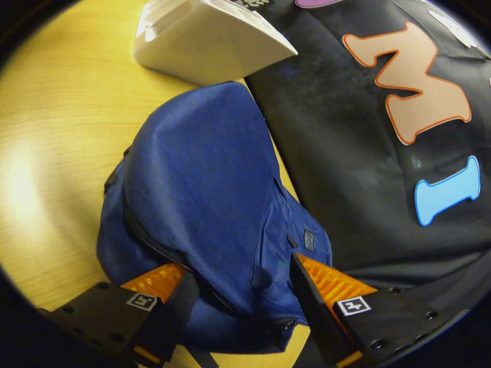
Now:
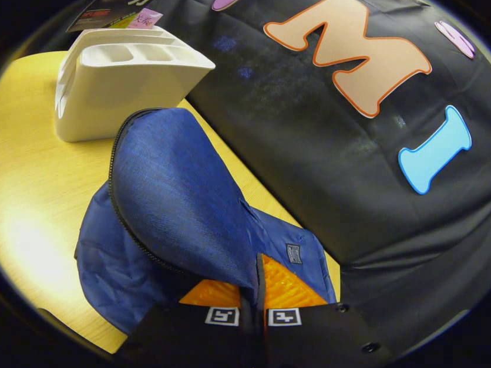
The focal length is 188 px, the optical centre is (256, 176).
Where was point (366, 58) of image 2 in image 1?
[420, 92]
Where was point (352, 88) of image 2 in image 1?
[399, 114]
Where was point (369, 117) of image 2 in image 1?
[404, 143]
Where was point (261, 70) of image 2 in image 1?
[326, 71]
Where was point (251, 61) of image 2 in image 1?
[319, 61]
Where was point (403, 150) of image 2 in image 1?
[422, 182]
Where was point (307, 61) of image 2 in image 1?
[369, 77]
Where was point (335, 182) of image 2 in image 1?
[354, 191]
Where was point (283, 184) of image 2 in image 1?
[307, 179]
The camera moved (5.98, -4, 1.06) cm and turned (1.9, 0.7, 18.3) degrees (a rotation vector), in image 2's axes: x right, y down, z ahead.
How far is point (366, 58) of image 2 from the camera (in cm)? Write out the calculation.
Same point in image 1: (420, 92)
Lens distortion: too large to triangulate
Estimated depth ≈ 28.7 cm
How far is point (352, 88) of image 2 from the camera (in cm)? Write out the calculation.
Same point in image 1: (399, 114)
Lens distortion: too large to triangulate
Estimated depth ≈ 34.4 cm
